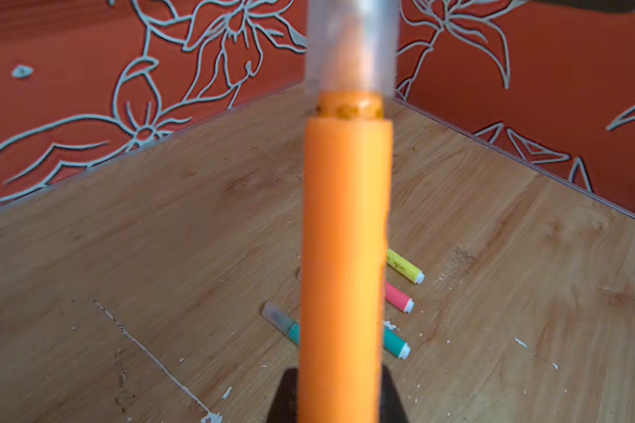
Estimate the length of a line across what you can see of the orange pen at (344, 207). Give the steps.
Actual size ≈ 1.4 cm
Endpoints: (303, 206), (388, 210)
Apparent size = √((388 − 303)² + (210 − 206)²) = 85 px
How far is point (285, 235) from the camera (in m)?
0.466
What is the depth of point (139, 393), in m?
0.324
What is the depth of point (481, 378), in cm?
35.5
